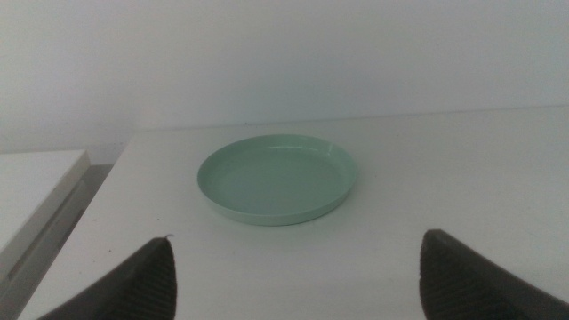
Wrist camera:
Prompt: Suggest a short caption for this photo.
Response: Empty green dish before a gripper

Prompt: Now find how far the mint green bowl @ (277, 179) is from the point at (402, 116). Answer in inches. Answer in JSON.
Response: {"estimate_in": 10.4}

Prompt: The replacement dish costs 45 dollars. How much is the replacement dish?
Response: 45 dollars

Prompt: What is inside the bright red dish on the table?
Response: The dish is green, and it's empty.

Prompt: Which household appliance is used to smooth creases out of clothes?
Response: An iron

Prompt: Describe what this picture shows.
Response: A shallow, round green dish sits empty on a pale surface against a plain light wall, with two dark, blurry gripper fingers at the bottom edge.

